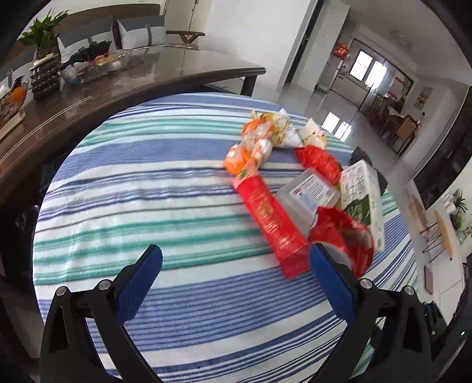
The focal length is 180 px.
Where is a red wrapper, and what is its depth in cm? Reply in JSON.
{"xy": [287, 242], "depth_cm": 14.9}
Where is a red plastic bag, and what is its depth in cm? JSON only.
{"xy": [335, 229], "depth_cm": 13.5}
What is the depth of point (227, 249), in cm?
16.2
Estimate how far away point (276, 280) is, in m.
0.152
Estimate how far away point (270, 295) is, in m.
0.142
